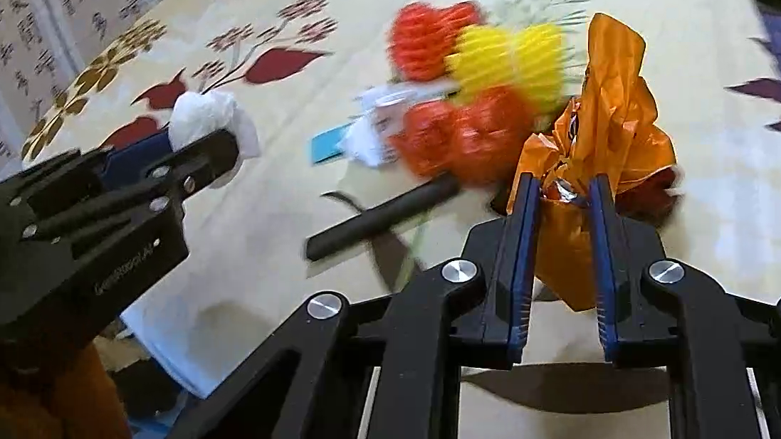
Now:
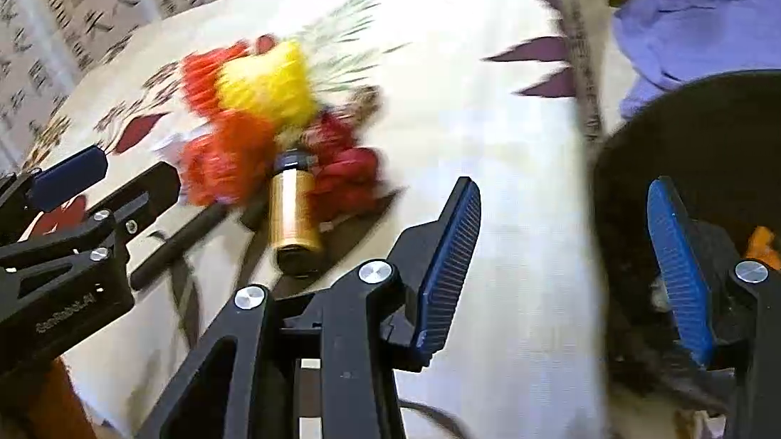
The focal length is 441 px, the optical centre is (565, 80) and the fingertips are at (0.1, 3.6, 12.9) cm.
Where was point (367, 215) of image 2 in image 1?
[646, 215]
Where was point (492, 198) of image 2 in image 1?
[768, 215]
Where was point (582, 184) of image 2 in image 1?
out of view
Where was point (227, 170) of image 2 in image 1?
[486, 146]
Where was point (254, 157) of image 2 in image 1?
[519, 138]
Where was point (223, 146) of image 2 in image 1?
[480, 120]
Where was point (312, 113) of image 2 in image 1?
[559, 101]
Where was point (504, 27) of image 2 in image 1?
[736, 61]
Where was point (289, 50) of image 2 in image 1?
[544, 32]
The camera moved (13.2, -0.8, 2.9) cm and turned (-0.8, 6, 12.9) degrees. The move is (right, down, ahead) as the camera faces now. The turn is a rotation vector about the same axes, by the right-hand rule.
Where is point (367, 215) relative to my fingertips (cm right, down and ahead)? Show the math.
Match in image 1: (646, 215)
Lens distortion: too large to triangulate
Estimated depth ≈ 18.9 cm
Right of the camera ≈ -9.5 cm
Down from the camera ≈ 6.5 cm
From the fingertips = (right, down, depth) − fingertips = (-9.5, 6.5, 18.9) − (0.1, 3.6, 12.9) = (-9.6, 2.9, 6.0) cm
Would closing now pinch that exact spot? no
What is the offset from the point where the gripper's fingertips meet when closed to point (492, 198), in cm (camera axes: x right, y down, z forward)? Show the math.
Match in image 1: (768, 215)
Lens distortion: too large to triangulate
Estimated depth ≈ 19.2 cm
Right of the camera ≈ -3.3 cm
Down from the camera ≈ 5.3 cm
From the fingertips = (right, down, depth) − fingertips = (-3.3, 5.3, 19.2) − (0.1, 3.6, 12.9) = (-3.4, 1.7, 6.3) cm
Would closing now pinch that exact spot? no
